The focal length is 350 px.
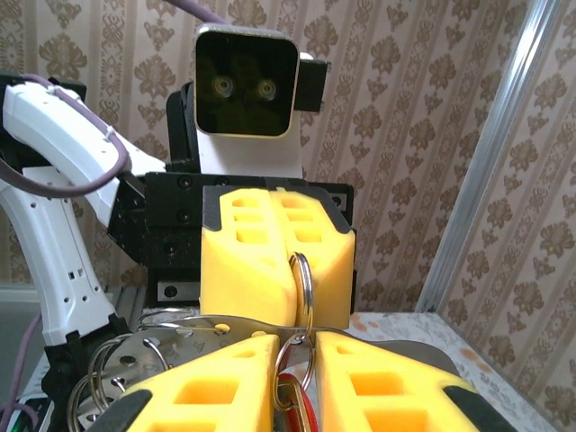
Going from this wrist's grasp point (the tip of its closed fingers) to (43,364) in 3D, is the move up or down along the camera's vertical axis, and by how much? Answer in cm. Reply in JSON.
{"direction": "down", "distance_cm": 18.5}

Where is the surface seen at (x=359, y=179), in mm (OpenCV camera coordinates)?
(154, -81, 787)

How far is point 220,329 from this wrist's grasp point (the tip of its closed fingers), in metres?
0.023

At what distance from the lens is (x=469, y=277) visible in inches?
34.15

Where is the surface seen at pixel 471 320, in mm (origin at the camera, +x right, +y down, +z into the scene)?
(441, 257, 851)

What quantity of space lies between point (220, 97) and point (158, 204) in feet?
0.173

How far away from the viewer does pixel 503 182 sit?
79.9 centimetres

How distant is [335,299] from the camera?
10.2cm

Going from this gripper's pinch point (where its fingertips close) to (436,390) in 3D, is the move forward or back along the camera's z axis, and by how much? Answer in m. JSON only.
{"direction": "back", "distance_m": 0.031}

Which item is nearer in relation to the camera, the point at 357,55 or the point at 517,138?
the point at 357,55

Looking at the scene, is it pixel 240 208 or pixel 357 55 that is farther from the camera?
pixel 357 55

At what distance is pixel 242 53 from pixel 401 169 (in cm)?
71.9

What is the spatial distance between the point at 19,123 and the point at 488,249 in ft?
2.930

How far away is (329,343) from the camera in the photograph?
0.082 m

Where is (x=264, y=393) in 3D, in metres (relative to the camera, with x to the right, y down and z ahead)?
(-0.005, 0.033, 0.064)

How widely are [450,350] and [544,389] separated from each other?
0.173 m

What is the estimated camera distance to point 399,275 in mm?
921

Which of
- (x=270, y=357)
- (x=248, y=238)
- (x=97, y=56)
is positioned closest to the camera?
(x=270, y=357)

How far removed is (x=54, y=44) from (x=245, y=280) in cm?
65.8

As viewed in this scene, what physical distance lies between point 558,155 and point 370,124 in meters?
0.373

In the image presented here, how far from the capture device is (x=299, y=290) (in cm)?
9.1

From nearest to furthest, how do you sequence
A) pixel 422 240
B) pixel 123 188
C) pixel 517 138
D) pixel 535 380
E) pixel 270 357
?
1. pixel 270 357
2. pixel 123 188
3. pixel 535 380
4. pixel 517 138
5. pixel 422 240

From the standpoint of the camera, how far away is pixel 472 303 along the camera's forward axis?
0.853 meters

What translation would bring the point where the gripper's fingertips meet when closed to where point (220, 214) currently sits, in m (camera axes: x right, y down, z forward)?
(-0.025, -0.036, 0.025)

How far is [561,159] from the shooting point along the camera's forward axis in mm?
684

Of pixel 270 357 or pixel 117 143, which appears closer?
pixel 270 357

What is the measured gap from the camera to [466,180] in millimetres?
852
